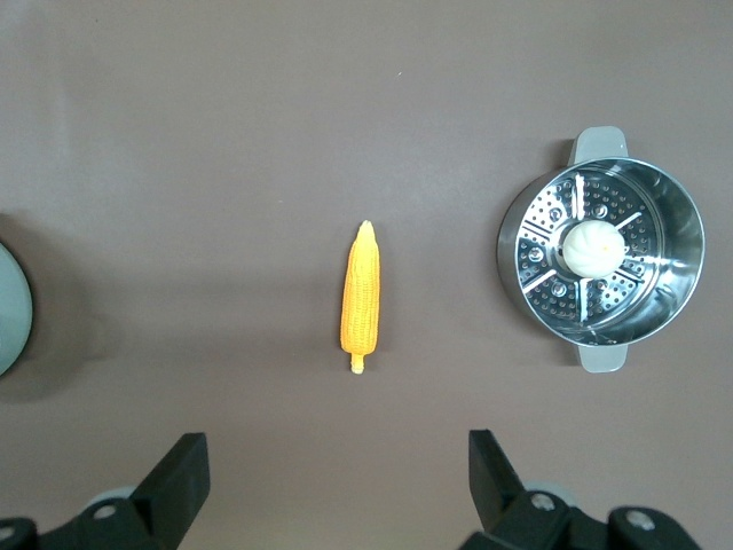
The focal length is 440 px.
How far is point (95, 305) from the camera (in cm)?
63.2
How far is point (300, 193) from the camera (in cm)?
61.3
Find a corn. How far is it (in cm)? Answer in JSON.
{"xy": [360, 314], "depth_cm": 59.0}
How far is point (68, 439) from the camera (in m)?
0.66
